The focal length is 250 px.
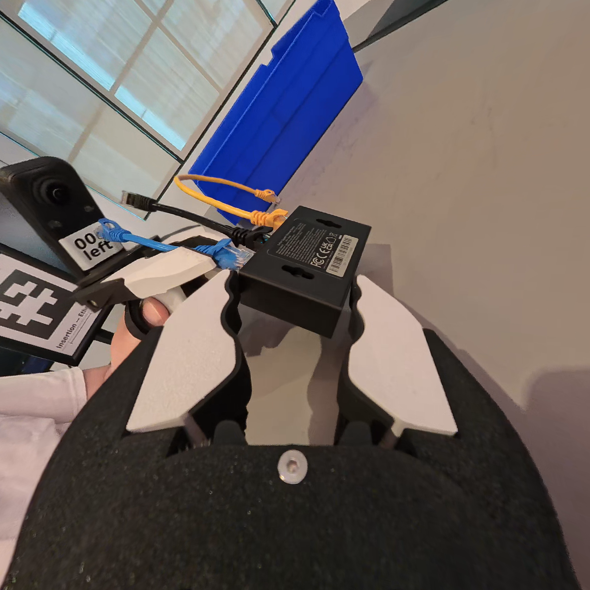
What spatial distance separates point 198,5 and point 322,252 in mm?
3238

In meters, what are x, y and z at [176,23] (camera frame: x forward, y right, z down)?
(2.094, -1.000, -2.300)

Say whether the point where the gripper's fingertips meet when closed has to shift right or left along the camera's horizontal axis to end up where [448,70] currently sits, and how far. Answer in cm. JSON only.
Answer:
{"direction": "right", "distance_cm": 14.6}

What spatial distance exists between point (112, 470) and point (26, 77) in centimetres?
321.3

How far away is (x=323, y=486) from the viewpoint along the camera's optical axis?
0.151 ft

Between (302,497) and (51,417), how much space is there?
449mm

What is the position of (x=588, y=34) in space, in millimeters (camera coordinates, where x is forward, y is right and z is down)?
(154, 183, -162)

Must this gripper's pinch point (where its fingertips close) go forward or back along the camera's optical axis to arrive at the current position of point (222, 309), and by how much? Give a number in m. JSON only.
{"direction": "back", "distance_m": 0.047}

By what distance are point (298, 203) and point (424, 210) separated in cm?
17.9

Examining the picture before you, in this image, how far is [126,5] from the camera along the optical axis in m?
1.94

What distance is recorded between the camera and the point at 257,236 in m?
0.15

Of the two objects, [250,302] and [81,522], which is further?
[250,302]

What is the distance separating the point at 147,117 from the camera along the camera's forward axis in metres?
2.27

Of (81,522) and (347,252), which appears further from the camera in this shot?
(347,252)

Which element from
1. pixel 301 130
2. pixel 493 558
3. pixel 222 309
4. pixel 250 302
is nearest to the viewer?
pixel 493 558

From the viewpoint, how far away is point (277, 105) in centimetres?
32.1

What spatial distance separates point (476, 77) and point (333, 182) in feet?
0.47

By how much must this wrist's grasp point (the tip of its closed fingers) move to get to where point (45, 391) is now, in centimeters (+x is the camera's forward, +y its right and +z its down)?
(19.0, -33.5, 13.9)

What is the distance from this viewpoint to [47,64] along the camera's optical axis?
1.91 metres

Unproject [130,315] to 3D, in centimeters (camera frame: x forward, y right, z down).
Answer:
(16.4, -10.9, 1.4)

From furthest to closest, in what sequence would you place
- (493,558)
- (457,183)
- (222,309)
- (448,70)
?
(448,70), (457,183), (222,309), (493,558)

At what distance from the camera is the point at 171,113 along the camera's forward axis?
2323mm

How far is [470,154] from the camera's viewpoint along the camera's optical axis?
0.569 ft

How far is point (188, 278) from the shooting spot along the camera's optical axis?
13.6cm

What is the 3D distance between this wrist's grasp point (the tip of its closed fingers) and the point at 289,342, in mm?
87

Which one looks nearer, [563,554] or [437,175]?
[563,554]

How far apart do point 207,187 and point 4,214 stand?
1.50 m
